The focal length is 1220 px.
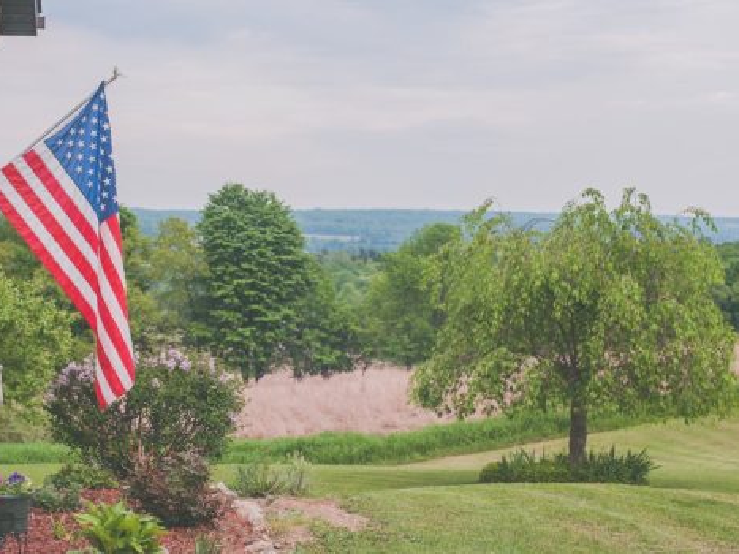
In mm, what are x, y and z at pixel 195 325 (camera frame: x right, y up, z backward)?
(-8359, -2318, -58517)

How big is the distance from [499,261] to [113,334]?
13.2 m

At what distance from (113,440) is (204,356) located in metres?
1.78

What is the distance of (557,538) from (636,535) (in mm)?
977

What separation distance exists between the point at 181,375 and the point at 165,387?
0.33m

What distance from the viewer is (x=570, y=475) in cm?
2002

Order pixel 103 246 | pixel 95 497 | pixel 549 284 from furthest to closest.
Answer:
pixel 549 284 > pixel 95 497 > pixel 103 246

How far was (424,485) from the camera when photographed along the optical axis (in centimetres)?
2064

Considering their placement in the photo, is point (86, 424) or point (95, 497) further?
point (86, 424)

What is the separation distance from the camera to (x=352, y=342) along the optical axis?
241ft

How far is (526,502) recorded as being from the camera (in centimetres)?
1471

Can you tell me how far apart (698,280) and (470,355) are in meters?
4.18

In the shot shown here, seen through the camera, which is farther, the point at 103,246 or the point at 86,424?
the point at 86,424

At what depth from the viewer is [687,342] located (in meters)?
20.7

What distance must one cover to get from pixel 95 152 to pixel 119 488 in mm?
3672

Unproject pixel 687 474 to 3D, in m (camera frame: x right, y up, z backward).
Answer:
(5.80, -3.59, -22.35)

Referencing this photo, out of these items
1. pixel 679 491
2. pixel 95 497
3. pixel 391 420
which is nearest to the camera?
pixel 95 497

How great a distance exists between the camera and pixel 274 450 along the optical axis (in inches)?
1131

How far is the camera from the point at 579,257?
20.7m

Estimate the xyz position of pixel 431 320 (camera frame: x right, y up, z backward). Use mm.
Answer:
(3556, -2509, -70430)

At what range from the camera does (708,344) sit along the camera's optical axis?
20893mm

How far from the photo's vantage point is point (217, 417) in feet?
47.0
